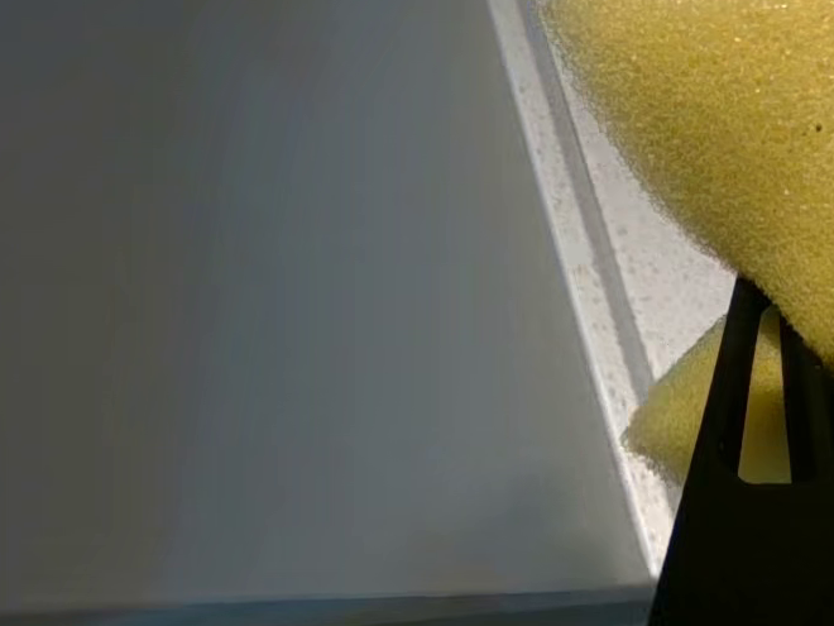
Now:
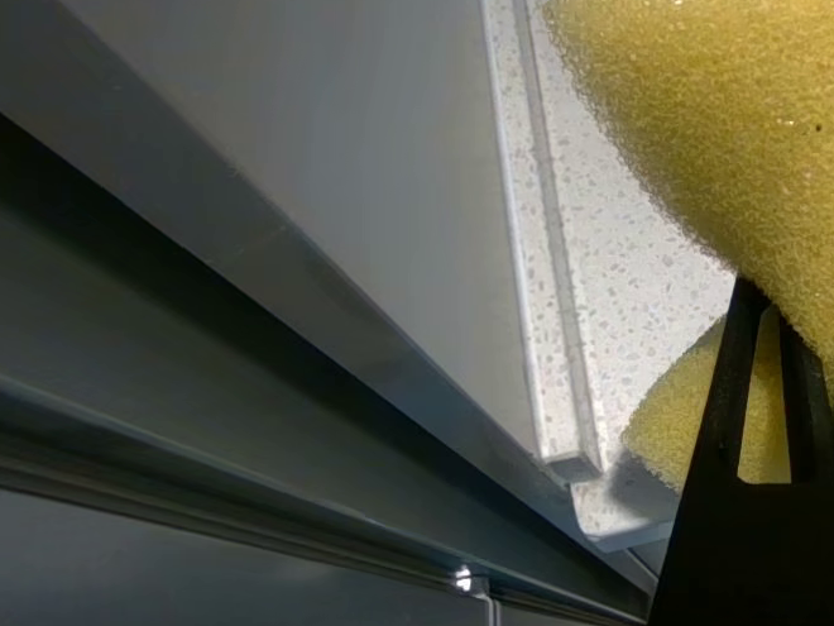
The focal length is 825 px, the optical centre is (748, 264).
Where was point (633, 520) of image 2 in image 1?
hidden
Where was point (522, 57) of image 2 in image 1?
[570, 162]
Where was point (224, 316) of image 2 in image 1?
hidden
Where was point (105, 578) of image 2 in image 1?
out of view
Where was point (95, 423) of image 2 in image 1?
out of view
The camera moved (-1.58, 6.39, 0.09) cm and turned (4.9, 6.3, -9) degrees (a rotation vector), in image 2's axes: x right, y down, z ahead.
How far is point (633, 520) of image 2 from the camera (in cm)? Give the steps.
In image 1: hidden, so can't triangulate
Depth by eye ≈ 32.3 cm
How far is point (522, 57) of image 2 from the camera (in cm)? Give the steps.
In image 1: (570, 162)
Lens distortion: small
Corrected for the turn = (570, 162) rotated by (-4.9, -6.3, 9) degrees = (488, 197)
Parallax in y = 197 − 57 = 140 px
Pixels from centre = 197 − 264 = -67 px
Depth = (focal length × move down − pixels from centre × move ahead) ÷ parallax = (825 × 6.39 − (-67) × 0.09) ÷ 140 = (5271.75 − (-6.03)) ÷ 140 = 5277.78 ÷ 140 = 37.7 cm
